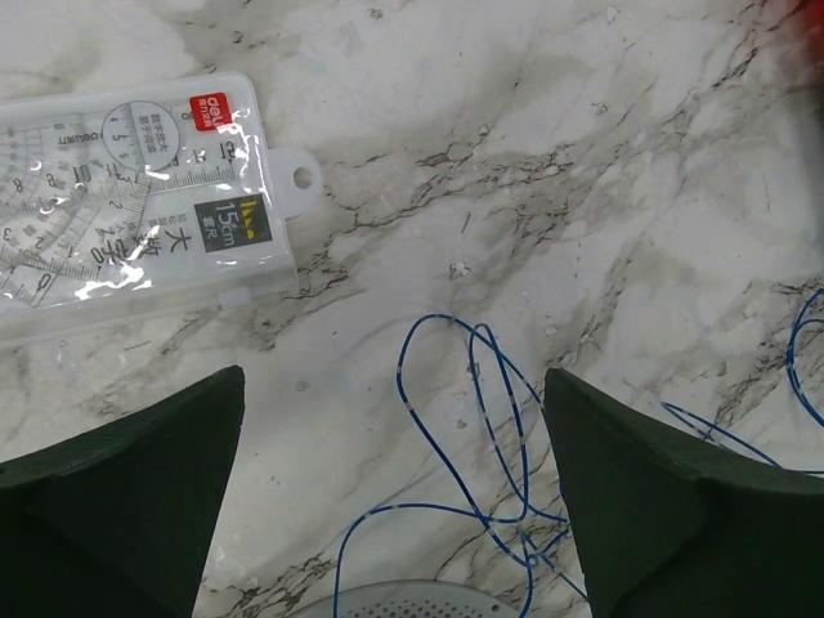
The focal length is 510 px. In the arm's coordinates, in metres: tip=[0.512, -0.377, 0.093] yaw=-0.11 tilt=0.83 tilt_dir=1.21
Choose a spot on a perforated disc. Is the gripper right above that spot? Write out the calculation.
Perforated disc: at (395, 599)
Where the gripper would land: (359, 347)
Error right in the image ≈ 0.015 m
Error up in the image ≈ -0.117 m
Image right, in the arm's axes = (cos(yaw), sin(yaw)) = (cos(-0.11), sin(-0.11)) = (0.994, -0.110)
Image up, in the arm's axes = (-sin(yaw), cos(yaw)) = (0.110, 0.994)
Move = error right · image right + error up · image up = 0.015 · (0.994, -0.110) + (-0.117) · (0.110, 0.994) = (0.002, -0.118) m
Target = tip + move = (0.512, -0.377) + (0.002, -0.118) = (0.514, -0.495) m
Length of the move = √(0.002² + (-0.118)²) = 0.118 m
Lined up (within 0.02 m)? 0.118 ≥ 0.02, so no
